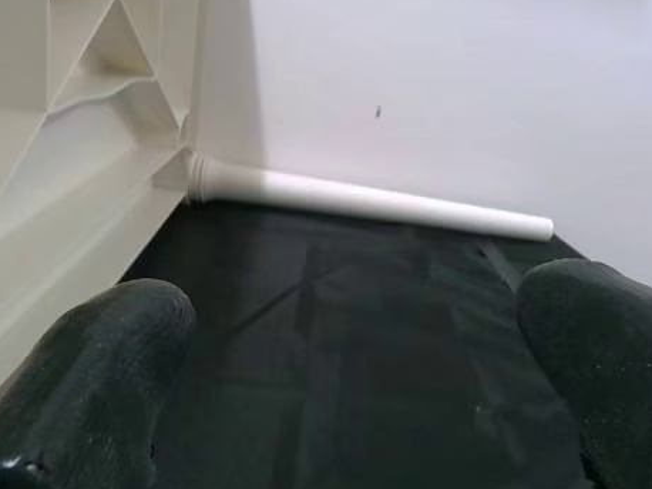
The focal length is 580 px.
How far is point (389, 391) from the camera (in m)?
0.387
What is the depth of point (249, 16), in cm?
56.9
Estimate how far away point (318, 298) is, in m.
0.495
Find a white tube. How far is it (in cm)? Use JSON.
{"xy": [215, 178], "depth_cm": 62.0}
